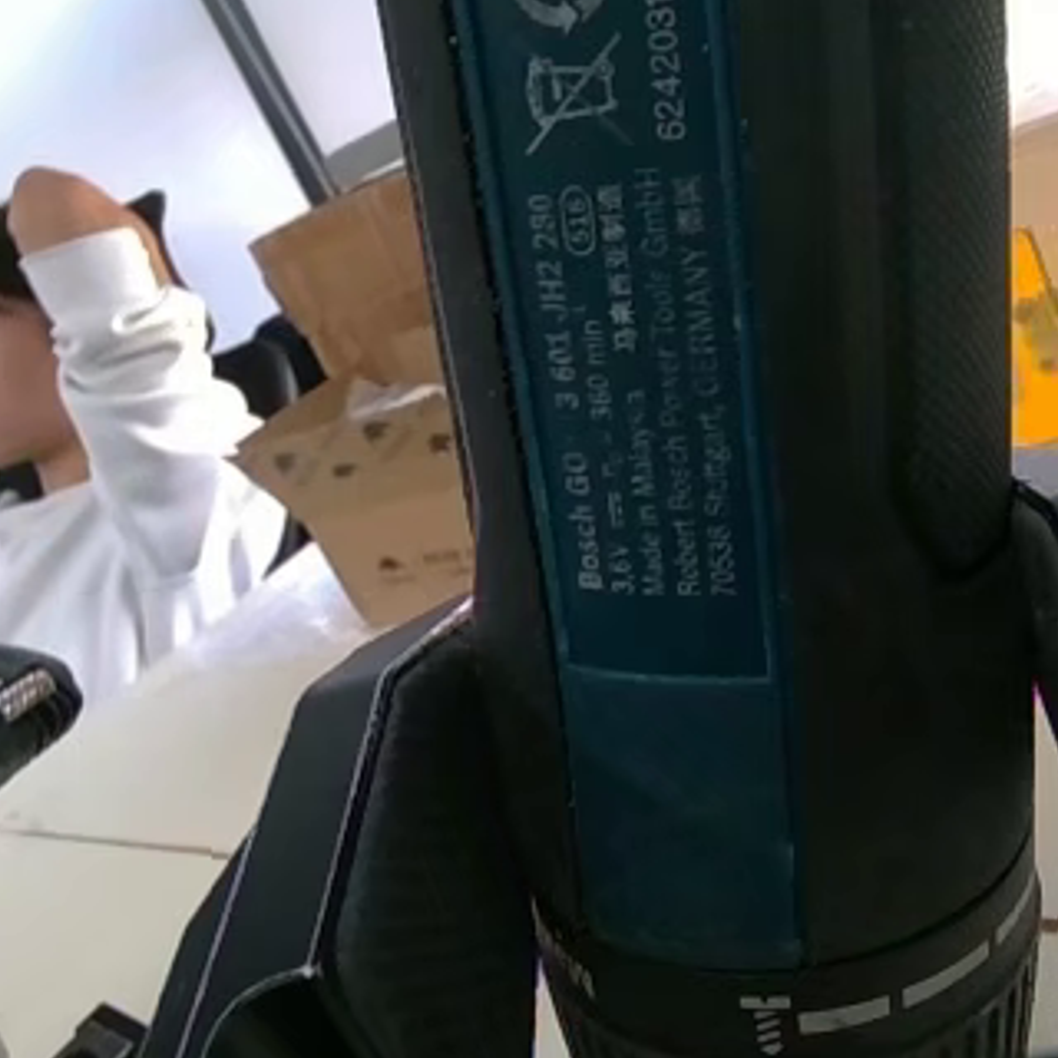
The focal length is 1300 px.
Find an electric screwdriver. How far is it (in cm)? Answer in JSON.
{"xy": [705, 110], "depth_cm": 6.6}
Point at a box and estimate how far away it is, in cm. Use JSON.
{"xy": [322, 262], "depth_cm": 78.4}
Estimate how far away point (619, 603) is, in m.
0.077
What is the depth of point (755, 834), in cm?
8.2
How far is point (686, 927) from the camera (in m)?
0.086
